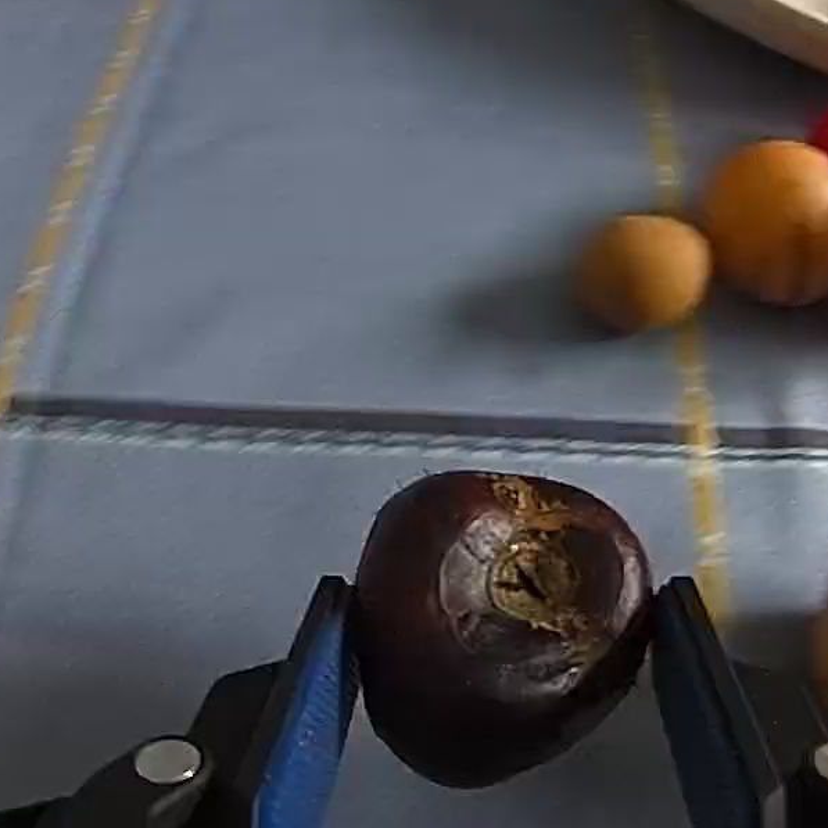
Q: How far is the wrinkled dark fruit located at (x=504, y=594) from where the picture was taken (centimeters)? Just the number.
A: 11.1
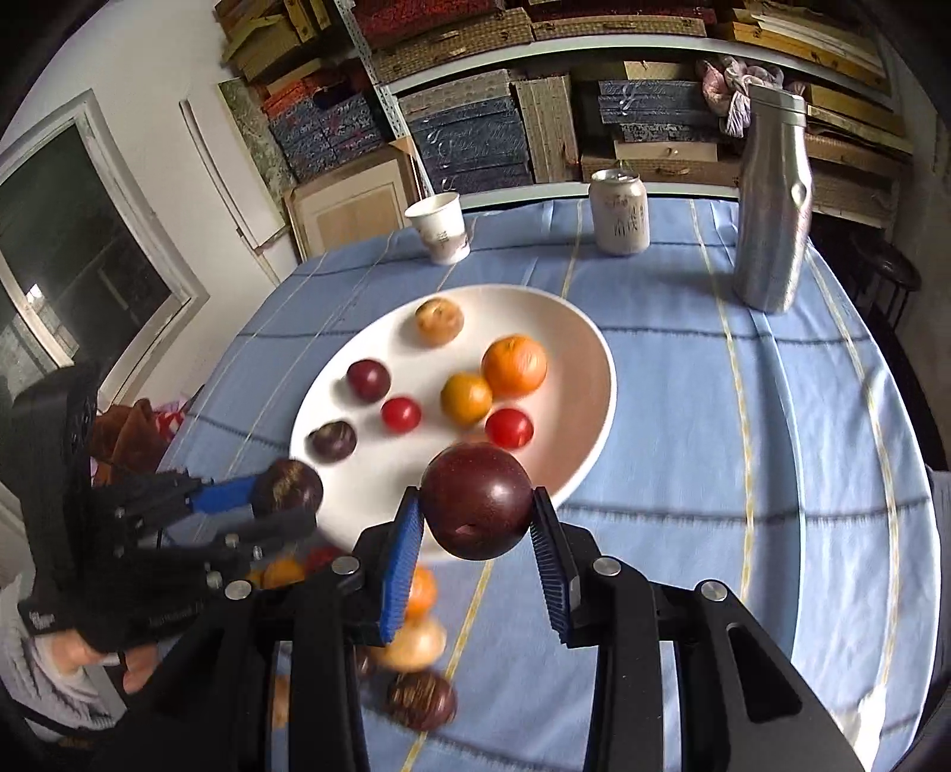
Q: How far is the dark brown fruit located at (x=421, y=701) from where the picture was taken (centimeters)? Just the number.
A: 14.6
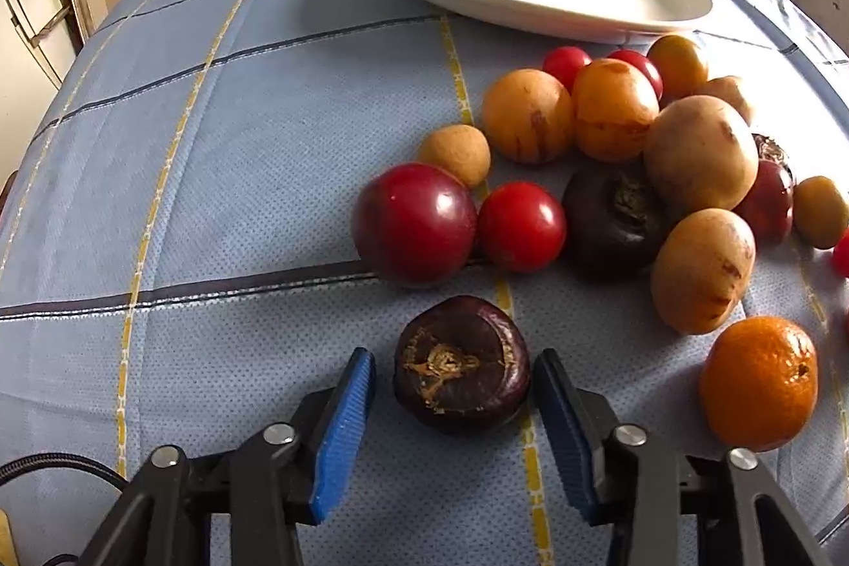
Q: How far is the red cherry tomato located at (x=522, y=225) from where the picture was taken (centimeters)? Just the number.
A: 12.2
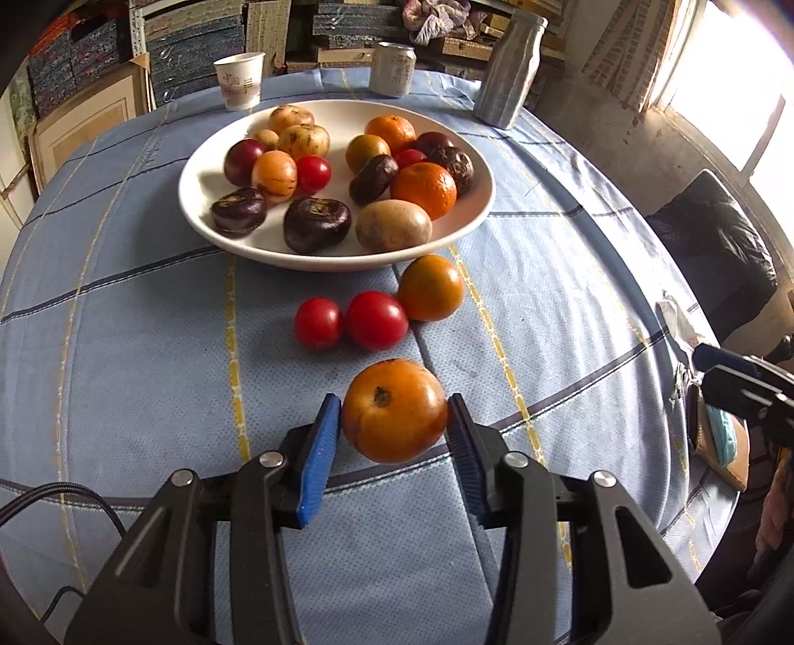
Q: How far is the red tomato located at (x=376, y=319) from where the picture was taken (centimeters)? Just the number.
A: 15.0
